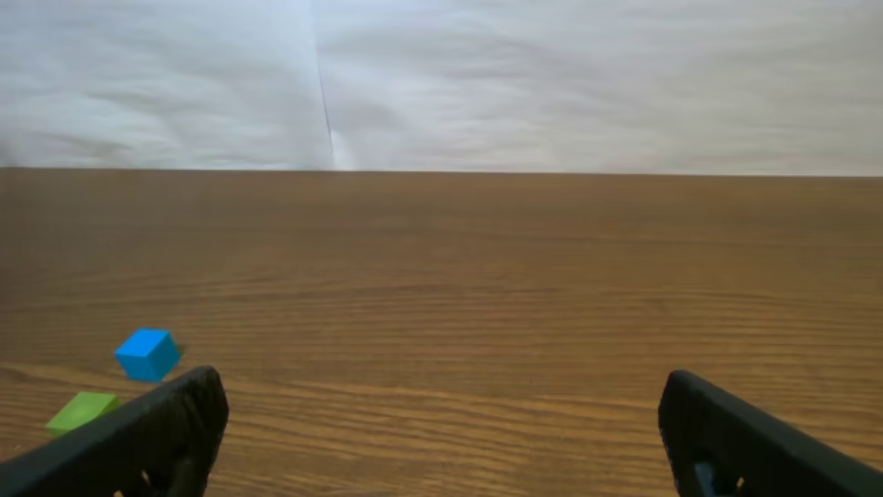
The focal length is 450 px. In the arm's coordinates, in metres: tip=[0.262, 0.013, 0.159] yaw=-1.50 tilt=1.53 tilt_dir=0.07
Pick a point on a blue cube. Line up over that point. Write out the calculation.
Blue cube: at (146, 354)
Where the gripper would land: below the image
Offset right in the image ≈ -0.218 m
Offset up in the image ≈ 0.165 m
Image right, in the arm's axes = (cos(yaw), sin(yaw)) = (cos(-1.50), sin(-1.50)) = (0.071, -0.997)
Image up, in the arm's axes = (-sin(yaw), cos(yaw)) = (0.997, 0.071)
Move = offset right × image right + offset up × image up = -0.218 × (0.071, -0.997) + 0.165 × (0.997, 0.071) = (0.149, 0.229) m
New position = tip + move = (0.262, 0.013) + (0.149, 0.229) = (0.411, 0.242) m
Length of the move = √(0.149² + 0.229²) = 0.273 m
Lined up before the move (within 0.02 m)? 0.273 ≥ 0.02, so no
